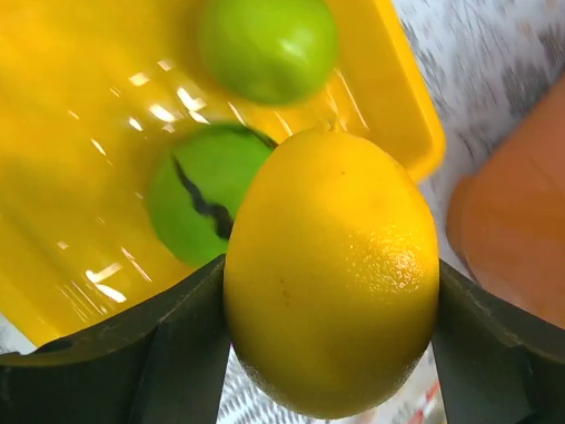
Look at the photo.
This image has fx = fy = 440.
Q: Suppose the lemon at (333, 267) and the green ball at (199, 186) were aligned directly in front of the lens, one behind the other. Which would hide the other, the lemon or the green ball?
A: the lemon
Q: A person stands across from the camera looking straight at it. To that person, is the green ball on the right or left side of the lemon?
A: right
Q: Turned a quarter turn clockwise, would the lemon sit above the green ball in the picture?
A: no
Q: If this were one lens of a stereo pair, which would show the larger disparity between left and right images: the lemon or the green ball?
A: the lemon
